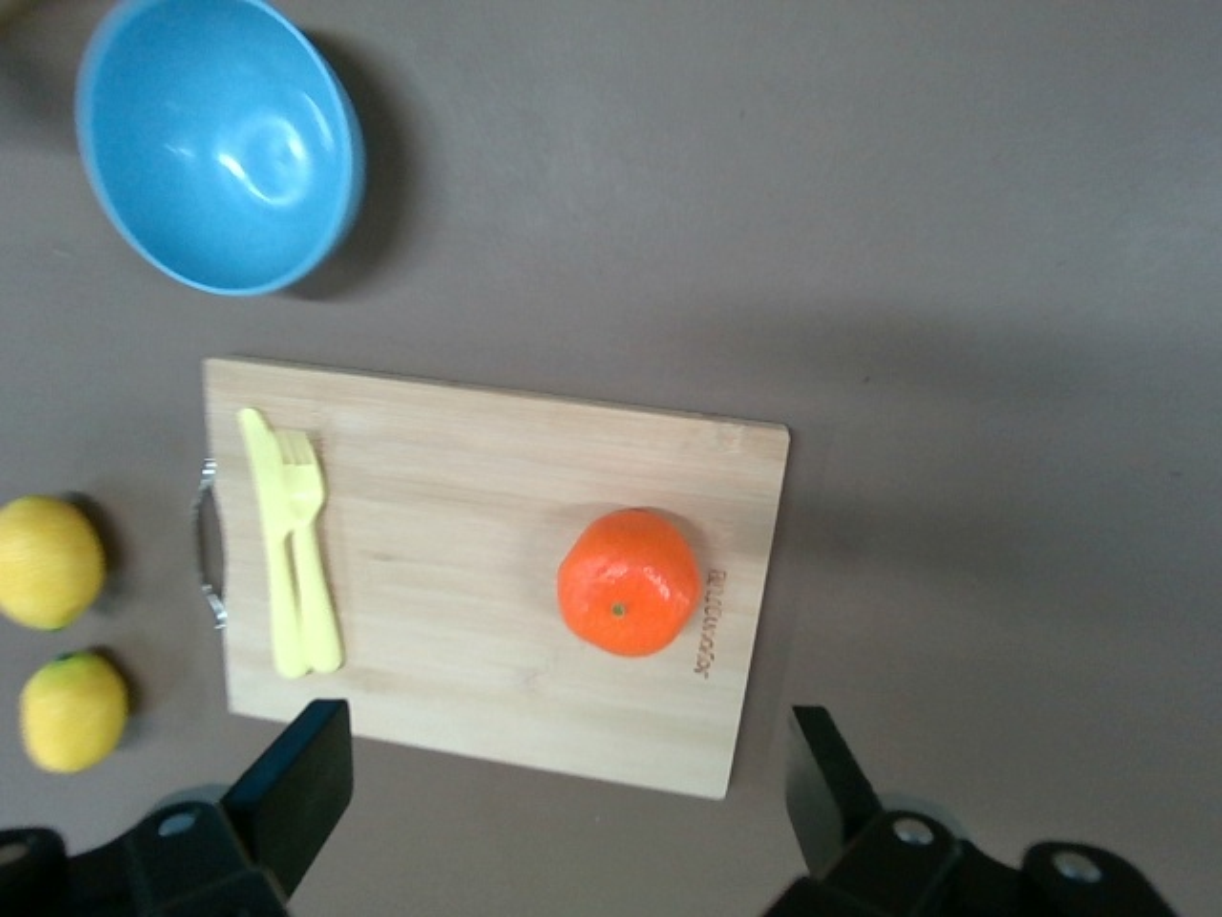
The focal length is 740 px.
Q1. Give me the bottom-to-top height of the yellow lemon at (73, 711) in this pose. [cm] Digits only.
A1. 4.1

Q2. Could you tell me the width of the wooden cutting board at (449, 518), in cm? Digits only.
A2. 32.3

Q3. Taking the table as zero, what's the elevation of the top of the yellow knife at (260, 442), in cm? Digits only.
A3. 1.8

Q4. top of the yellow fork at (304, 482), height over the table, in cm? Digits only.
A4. 2.0

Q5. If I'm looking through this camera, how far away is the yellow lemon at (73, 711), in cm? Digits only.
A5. 47.2

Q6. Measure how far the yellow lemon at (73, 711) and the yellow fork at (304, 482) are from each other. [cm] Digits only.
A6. 23.0

